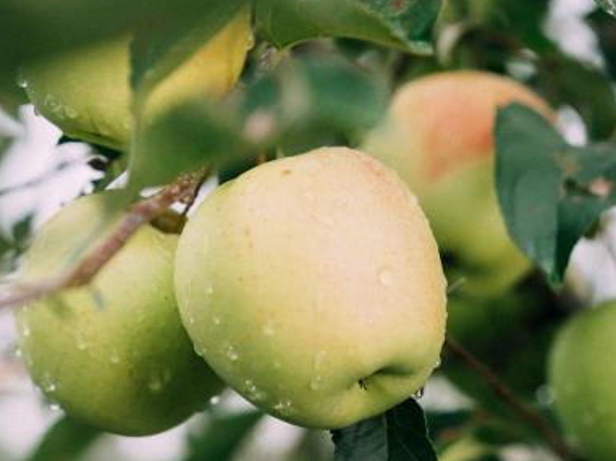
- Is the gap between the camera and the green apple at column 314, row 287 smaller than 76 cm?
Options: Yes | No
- Yes
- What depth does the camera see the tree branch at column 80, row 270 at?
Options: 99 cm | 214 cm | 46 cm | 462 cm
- 46 cm
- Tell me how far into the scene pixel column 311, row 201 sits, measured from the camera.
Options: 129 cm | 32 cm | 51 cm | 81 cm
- 51 cm
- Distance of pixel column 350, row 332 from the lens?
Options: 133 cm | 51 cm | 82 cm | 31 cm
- 51 cm
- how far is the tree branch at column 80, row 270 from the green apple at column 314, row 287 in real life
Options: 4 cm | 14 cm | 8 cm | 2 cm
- 8 cm
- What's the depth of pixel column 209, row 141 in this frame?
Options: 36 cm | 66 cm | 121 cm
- 36 cm
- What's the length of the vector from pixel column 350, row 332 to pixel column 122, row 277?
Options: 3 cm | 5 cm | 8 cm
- 8 cm
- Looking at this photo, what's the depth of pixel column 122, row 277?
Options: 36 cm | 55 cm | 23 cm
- 55 cm
